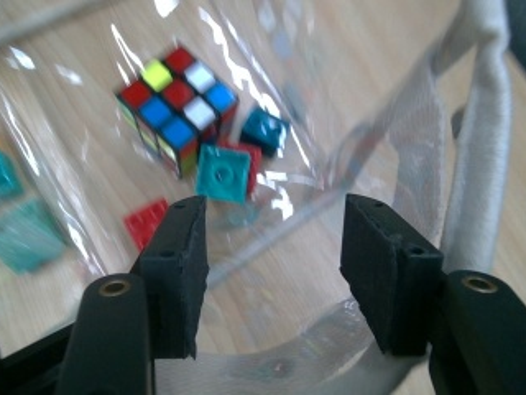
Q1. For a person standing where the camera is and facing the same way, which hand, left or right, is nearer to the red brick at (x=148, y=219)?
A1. Left.

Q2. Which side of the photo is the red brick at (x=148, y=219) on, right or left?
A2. Left.

